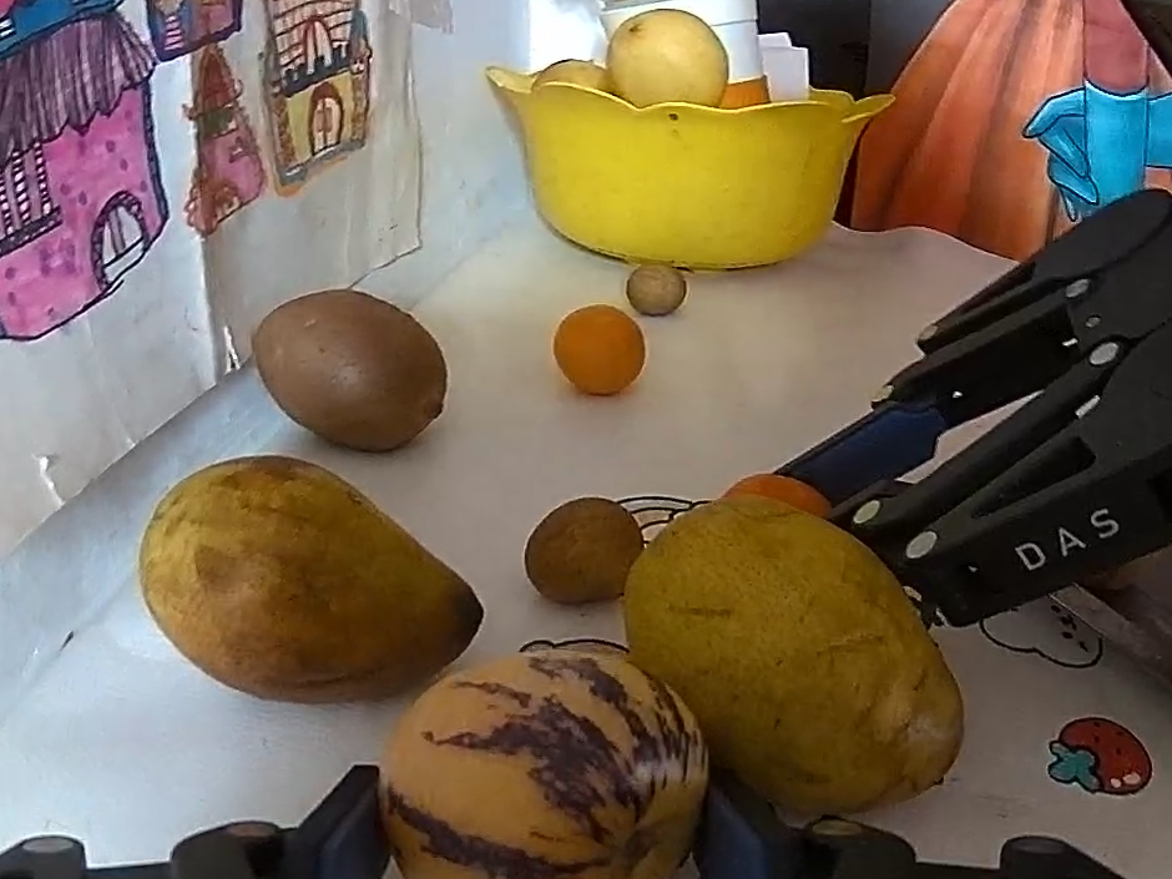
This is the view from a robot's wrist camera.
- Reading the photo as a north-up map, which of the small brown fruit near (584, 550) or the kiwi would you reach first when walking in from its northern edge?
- The kiwi.
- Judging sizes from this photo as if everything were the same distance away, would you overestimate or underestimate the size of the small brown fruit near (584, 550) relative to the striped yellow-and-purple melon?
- Underestimate.
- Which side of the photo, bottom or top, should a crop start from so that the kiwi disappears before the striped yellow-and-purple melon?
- Top.
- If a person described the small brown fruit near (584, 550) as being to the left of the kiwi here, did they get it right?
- No.
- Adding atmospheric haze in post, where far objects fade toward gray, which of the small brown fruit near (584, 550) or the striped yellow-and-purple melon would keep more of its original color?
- The striped yellow-and-purple melon.
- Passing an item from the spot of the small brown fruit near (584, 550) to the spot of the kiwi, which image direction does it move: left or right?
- Left.
